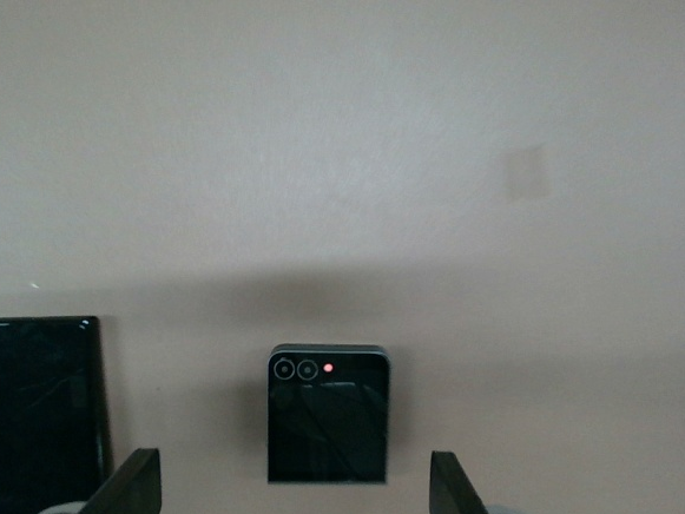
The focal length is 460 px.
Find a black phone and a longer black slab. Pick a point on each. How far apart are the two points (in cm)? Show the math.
Black phone: at (329, 414), depth ≈ 26.8 cm
Longer black slab: at (39, 414), depth ≈ 26.8 cm
Difference across the image ≈ 17.2 cm
Depth difference = 26.8 − 26.8 = 0.0 cm
Distance = √(difference across the image² + depth difference²) = √(17.2² + 0.0²) = 17.2 cm
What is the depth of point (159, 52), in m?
0.252
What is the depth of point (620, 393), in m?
0.286
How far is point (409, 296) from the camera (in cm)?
27.5
